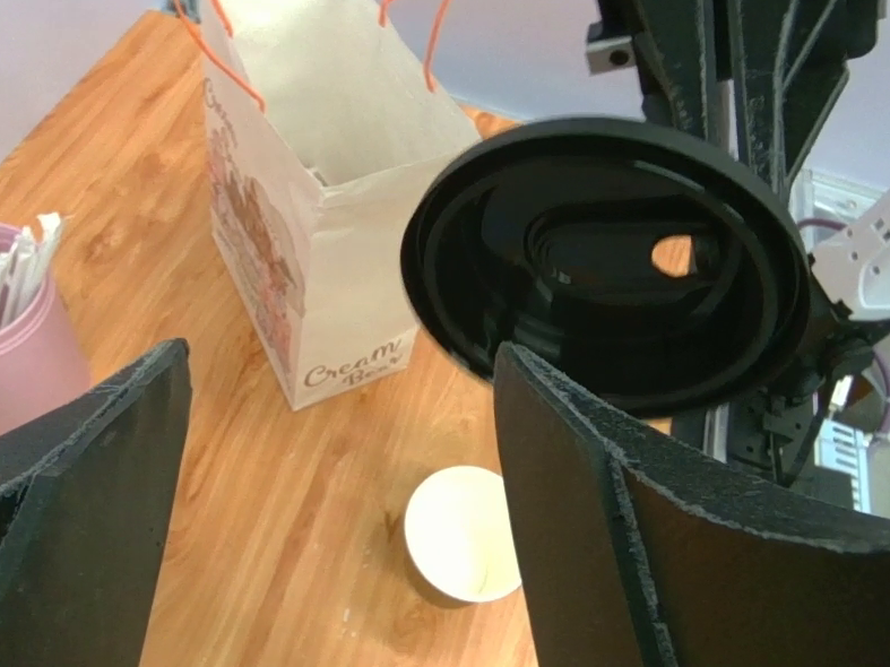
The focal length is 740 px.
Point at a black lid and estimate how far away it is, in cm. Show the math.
Position in the image: (546, 213)
Endpoints: (413, 217), (810, 307)
Size in pixels = √((810 − 413)² + (307 − 217)²) = 407 px
Actual size ≈ 8.7 cm
Depth = focal length × actual size / size in pixels = 740 × 8.7 / 407 = 15.8 cm
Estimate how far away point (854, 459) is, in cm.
63.2
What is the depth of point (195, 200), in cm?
75.6
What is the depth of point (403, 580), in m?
0.549
